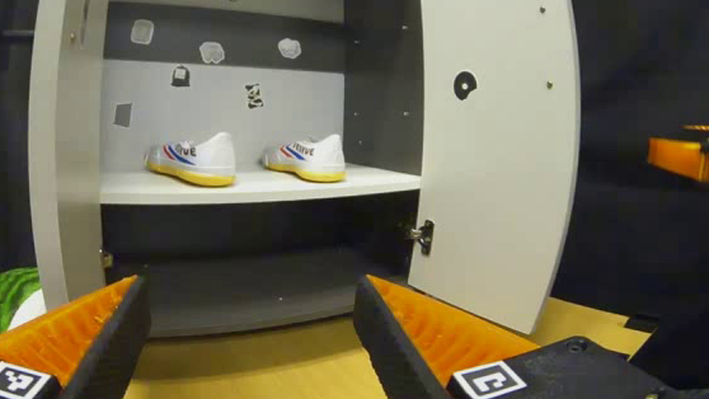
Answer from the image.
The distance between the lens and pixel (57,353) is 3.4 inches.
From the viewpoint of this photo, pixel (23,41) is 24.2 inches away.
The range from the camera to pixel (486,83) is 20.4 inches.
Seen from the camera, pixel (418,336) lies at a depth of 4.9 inches.
